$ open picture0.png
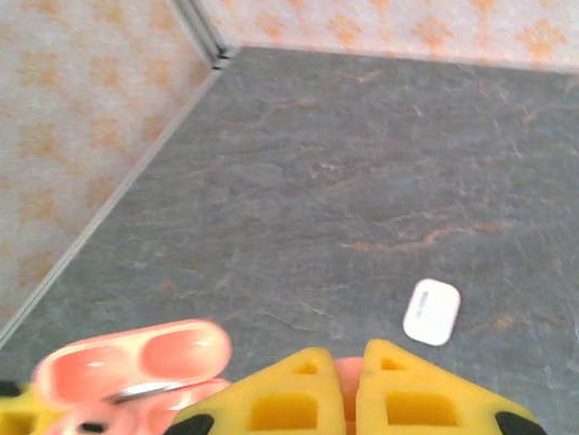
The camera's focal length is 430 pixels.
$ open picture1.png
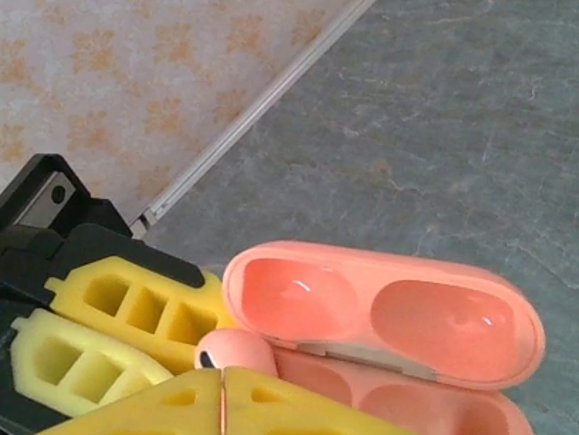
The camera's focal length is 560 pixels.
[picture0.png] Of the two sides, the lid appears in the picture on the left.
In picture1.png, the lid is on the right.
